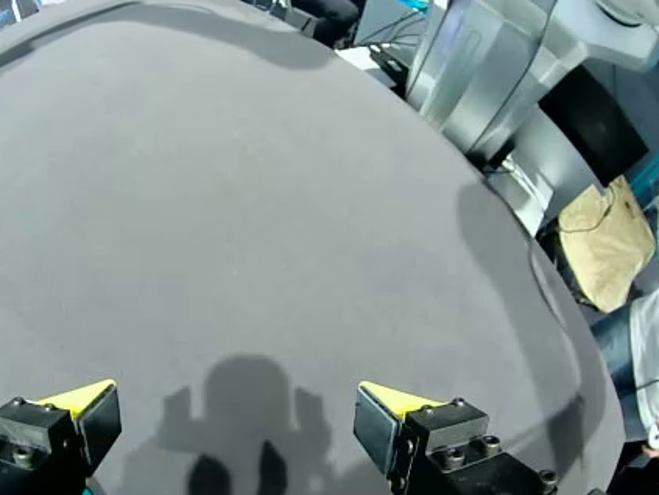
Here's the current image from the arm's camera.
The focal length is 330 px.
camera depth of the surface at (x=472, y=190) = 44.5 cm.
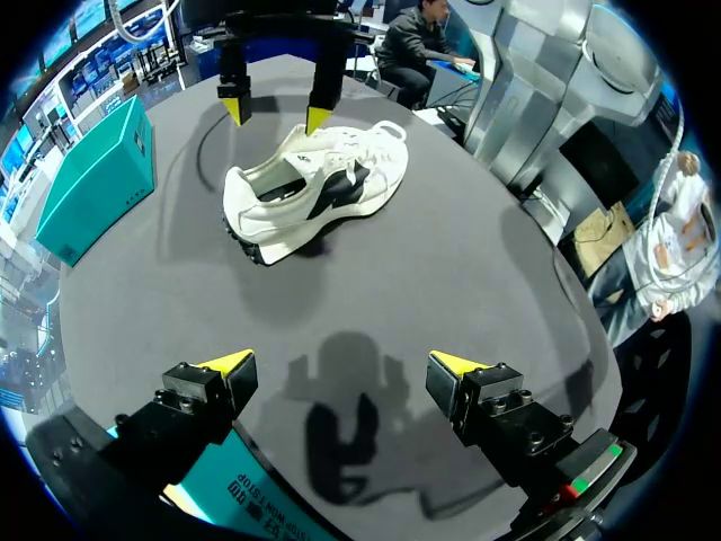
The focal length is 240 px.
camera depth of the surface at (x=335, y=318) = 27.5 cm.
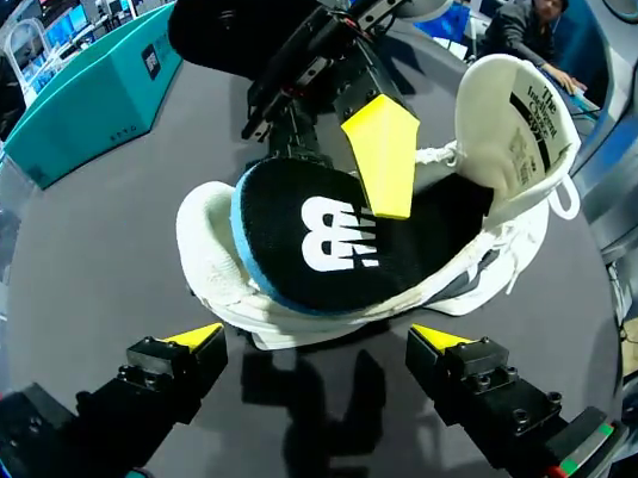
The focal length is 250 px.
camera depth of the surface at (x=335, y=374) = 16.2 cm.
